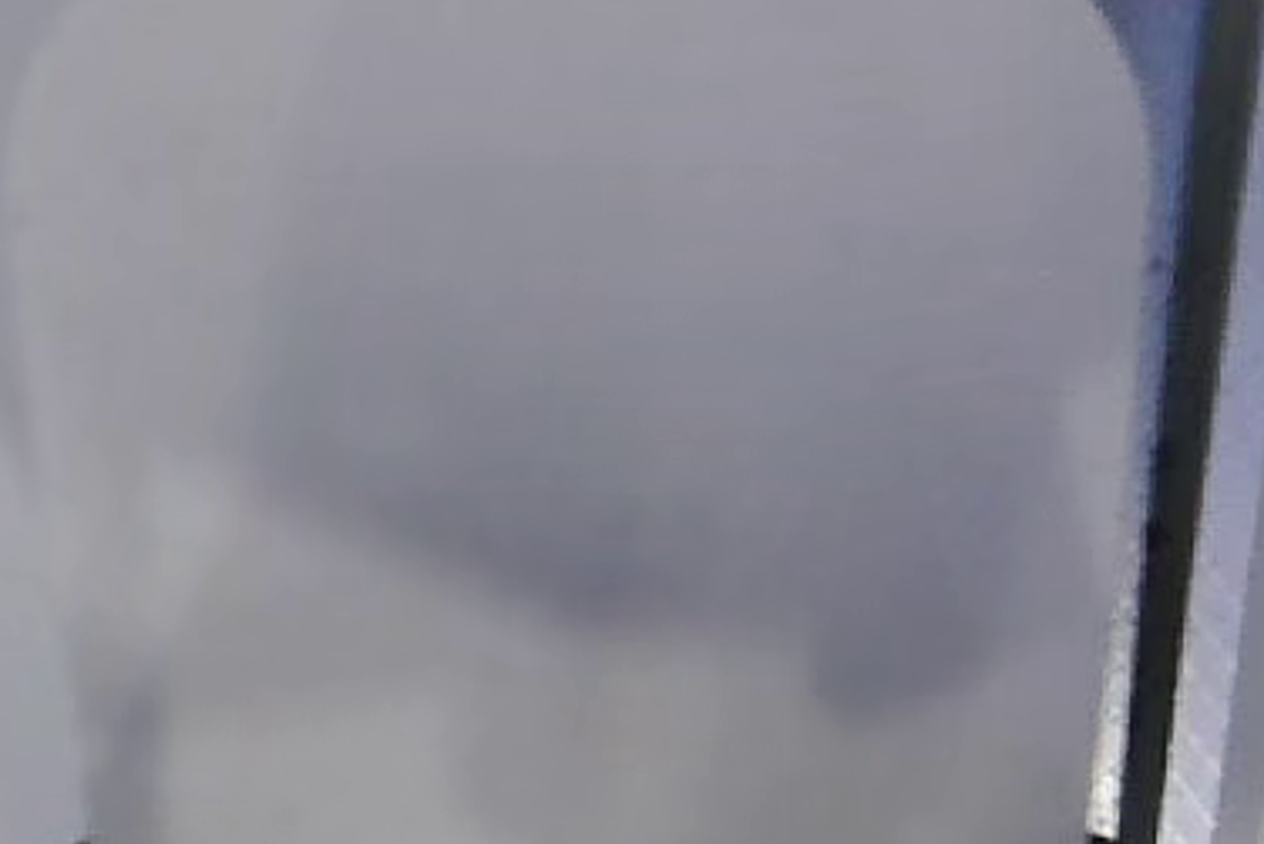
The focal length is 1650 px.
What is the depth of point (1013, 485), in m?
0.09
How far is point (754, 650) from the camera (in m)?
0.10
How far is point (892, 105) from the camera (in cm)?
8.8
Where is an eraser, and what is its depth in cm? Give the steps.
Position in the image: (606, 606)
Opposite edges: (75, 672), (1107, 672)
Apparent size = 1107 - 75 = 1032 px
Actual size ≈ 6.2 cm
Depth = focal length · actual size / apparent size = 1650 · 6.2 / 1032 = 9.9 cm
